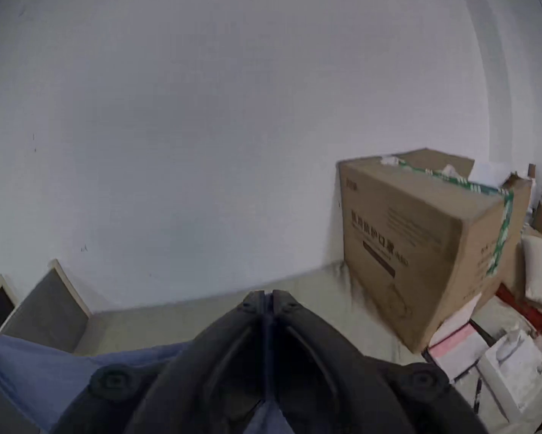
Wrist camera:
Pixel (295, 59) sits 645 mm from the camera.
The distance between the camera and pixel (94, 100) comes out to 566 mm.
The nearer to the camera, of pixel (134, 235) and pixel (164, 33), is pixel (164, 33).
In camera coordinates, pixel (260, 108) has a depth of 710 mm.
